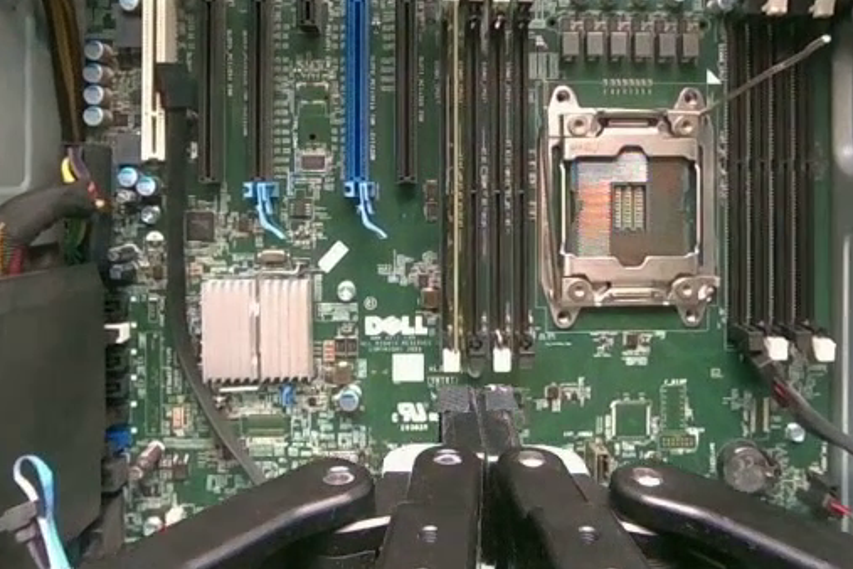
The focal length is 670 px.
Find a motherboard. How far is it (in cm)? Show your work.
Position in the image: (476, 164)
Edge pixels: (116, 208), (825, 174)
Size in pixels = √((825 - 116)² + (208 - 174)²) = 710 px
Actual size ≈ 30.8 cm
Depth = focal length · actual size / size in pixels = 670 · 30.8 / 710 = 29.1 cm
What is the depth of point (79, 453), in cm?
23.5
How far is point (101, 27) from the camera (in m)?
0.279
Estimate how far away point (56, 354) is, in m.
0.220
